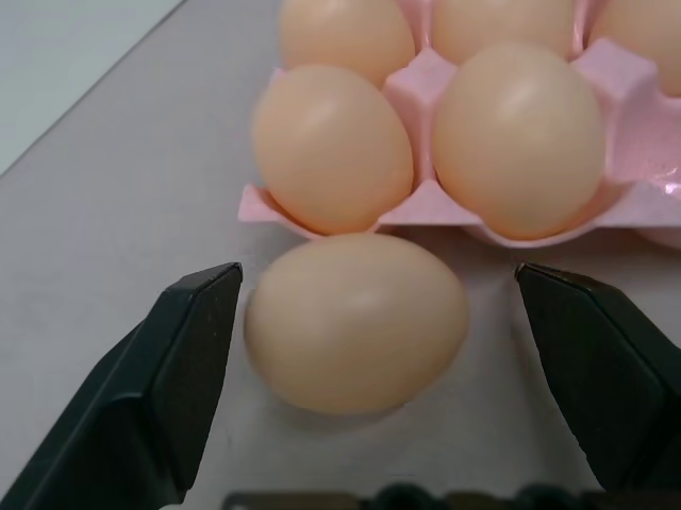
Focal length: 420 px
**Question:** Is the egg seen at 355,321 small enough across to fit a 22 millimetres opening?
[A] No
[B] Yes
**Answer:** [A] No

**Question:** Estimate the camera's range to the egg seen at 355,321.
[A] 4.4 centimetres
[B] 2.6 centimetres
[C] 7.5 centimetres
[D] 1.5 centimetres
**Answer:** [C] 7.5 centimetres

